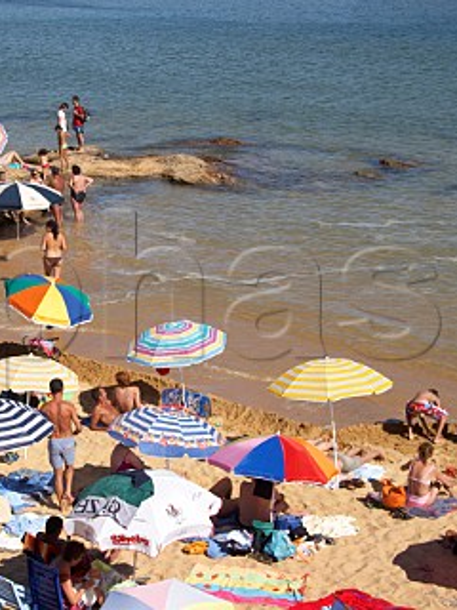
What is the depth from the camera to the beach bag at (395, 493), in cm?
1202.3
